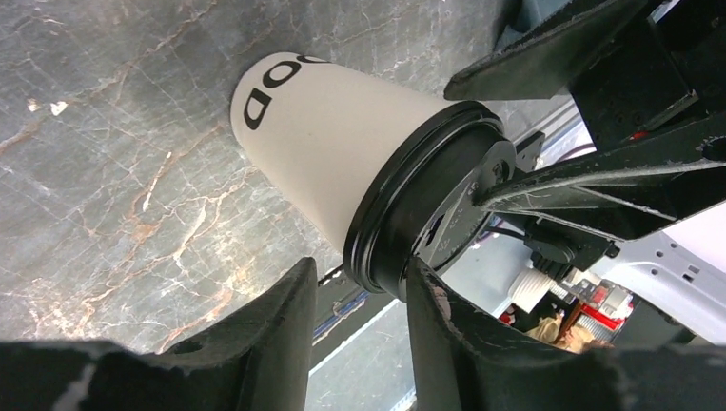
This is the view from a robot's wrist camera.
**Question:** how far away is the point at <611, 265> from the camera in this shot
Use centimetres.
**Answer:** 39.8 cm.

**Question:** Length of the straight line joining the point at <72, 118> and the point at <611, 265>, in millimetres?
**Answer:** 439 mm.

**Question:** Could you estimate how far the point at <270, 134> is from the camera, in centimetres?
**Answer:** 18.3 cm.

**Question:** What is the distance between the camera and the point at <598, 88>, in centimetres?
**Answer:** 20.6 cm.

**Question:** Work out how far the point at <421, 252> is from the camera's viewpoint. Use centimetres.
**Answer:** 14.9 cm.

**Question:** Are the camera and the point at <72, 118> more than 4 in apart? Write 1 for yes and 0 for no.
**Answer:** 1

